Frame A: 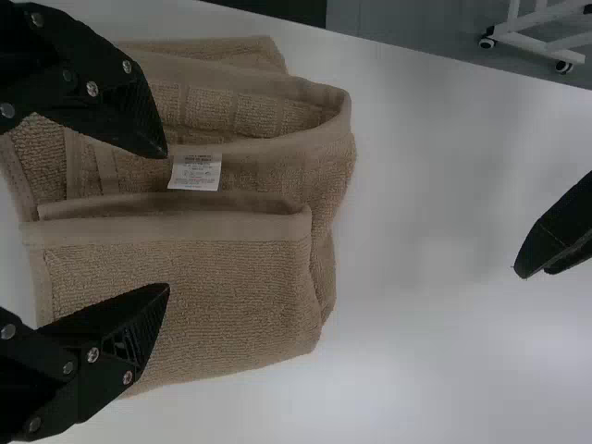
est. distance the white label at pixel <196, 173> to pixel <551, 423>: 55.8 cm.
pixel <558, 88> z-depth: 38.1 cm.
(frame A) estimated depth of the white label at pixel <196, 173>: 22.4 cm.
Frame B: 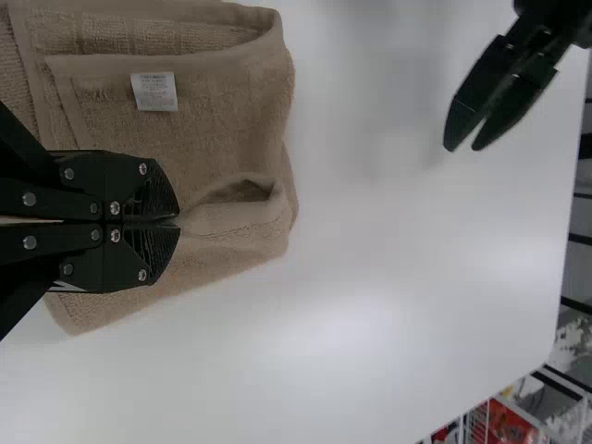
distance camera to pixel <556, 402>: 256.8 cm.
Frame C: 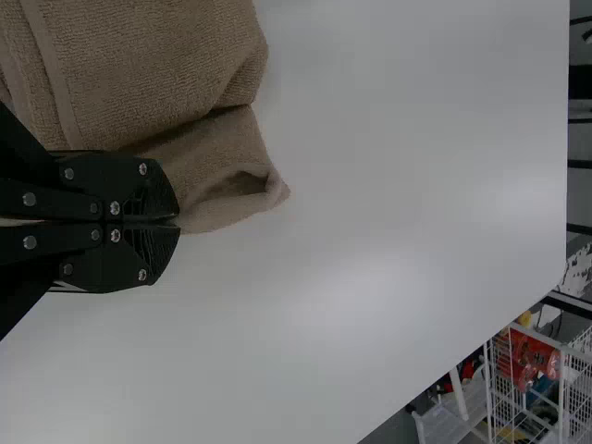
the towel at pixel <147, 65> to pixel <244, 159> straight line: 9.2 cm.
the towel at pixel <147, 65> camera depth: 24.0 cm.
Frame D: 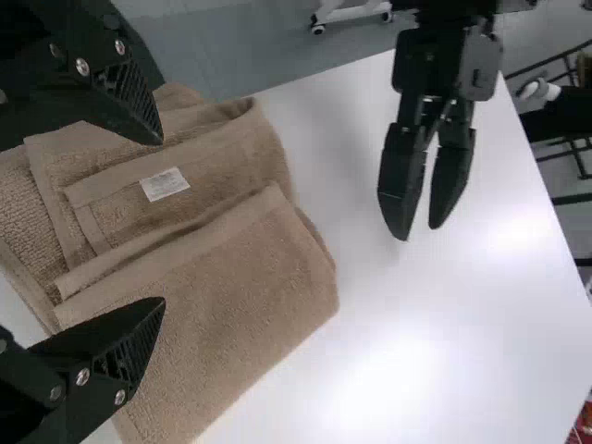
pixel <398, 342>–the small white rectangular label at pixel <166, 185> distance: 27.9 cm.
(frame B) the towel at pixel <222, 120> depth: 29.9 cm.
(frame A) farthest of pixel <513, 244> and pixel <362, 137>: Pixel <513, 244>.
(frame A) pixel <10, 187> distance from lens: 19.7 cm.
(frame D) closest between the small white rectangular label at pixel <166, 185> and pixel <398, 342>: The small white rectangular label at pixel <166, 185>.
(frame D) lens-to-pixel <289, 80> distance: 133.6 cm.
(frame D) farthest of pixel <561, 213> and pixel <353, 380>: Pixel <561, 213>.
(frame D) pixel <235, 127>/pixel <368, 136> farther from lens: Pixel <368, 136>.
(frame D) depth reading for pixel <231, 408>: 28.6 cm.
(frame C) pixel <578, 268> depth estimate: 255.0 cm.
